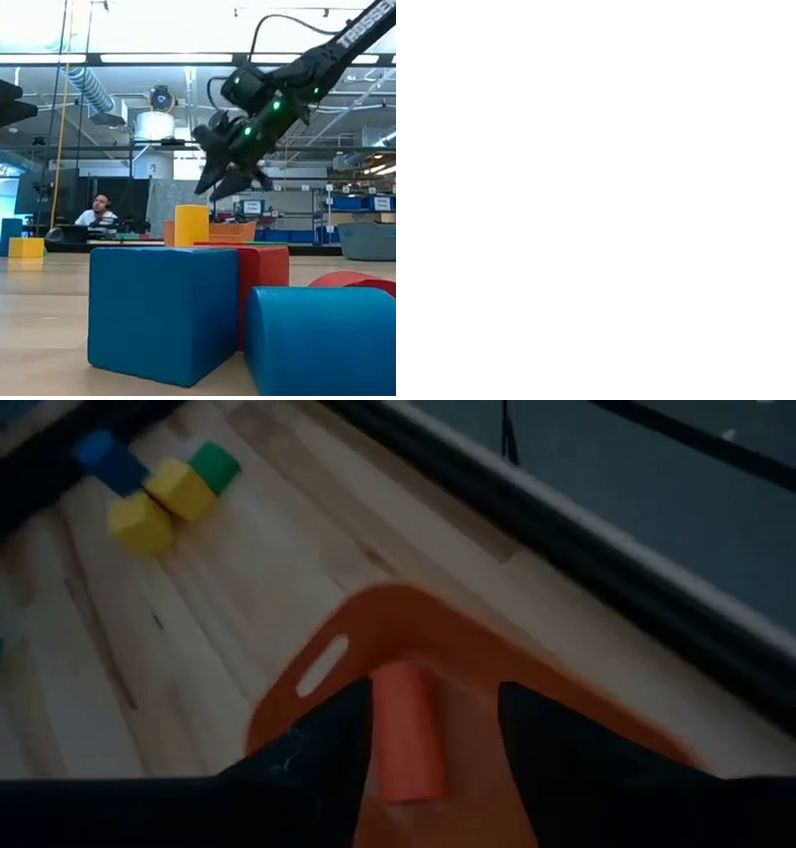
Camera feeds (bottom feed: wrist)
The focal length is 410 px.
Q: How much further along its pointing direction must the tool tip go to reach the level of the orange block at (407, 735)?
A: ~6.2 centimeters
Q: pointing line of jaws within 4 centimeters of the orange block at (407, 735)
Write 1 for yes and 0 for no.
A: 0
